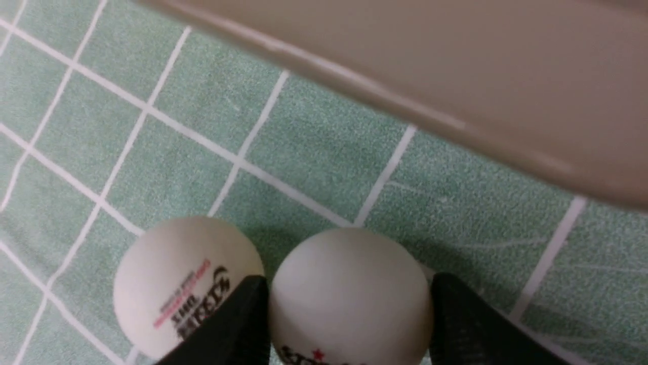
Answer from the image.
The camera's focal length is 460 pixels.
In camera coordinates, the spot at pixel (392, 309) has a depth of 8.9 cm.
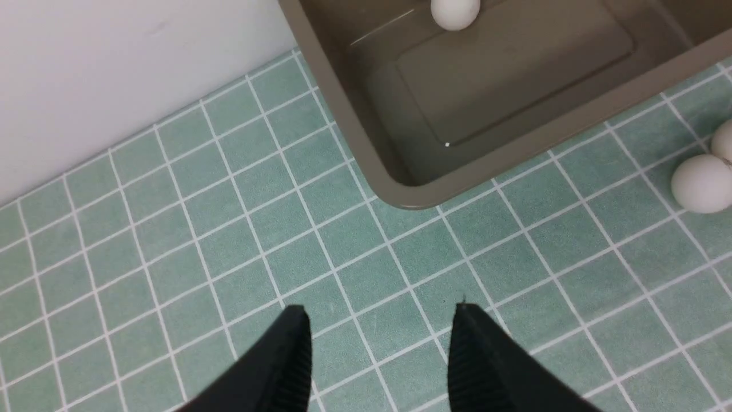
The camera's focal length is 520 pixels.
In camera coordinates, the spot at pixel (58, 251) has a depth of 45.4 cm.
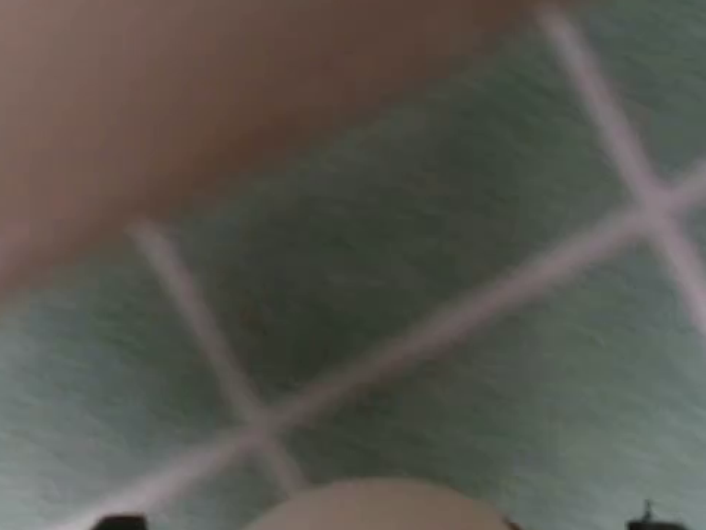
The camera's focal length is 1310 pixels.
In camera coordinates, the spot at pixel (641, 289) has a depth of 13.4 cm.
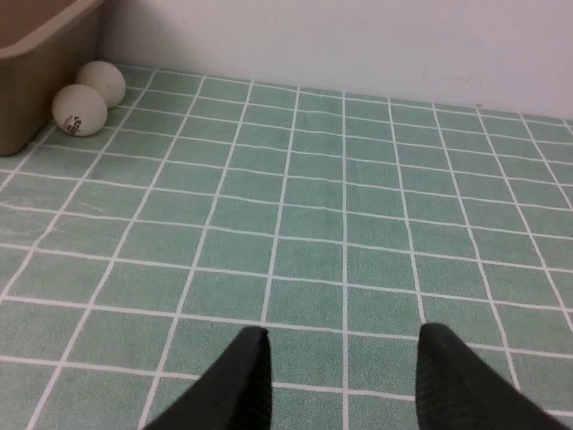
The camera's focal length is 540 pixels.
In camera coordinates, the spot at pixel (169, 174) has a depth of 42.5 cm.
